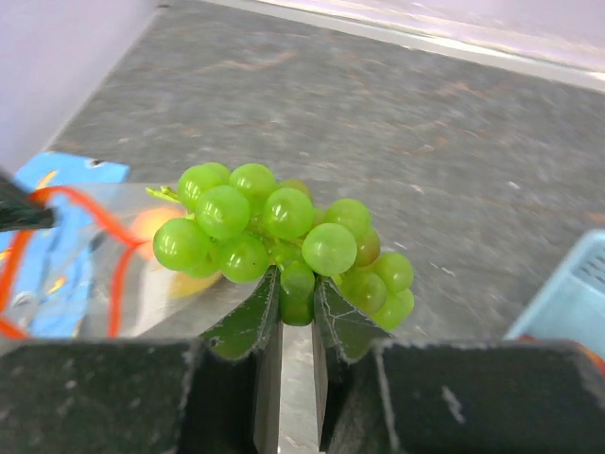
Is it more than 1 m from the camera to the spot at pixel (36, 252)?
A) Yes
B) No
B

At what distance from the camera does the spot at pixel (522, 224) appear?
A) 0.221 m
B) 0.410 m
B

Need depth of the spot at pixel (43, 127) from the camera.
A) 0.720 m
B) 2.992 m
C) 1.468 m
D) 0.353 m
A

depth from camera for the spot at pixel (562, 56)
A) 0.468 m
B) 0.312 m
A

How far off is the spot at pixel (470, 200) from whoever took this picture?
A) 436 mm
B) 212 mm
A

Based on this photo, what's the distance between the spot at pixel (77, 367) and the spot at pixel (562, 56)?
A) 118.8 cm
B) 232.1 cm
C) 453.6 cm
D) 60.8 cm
D

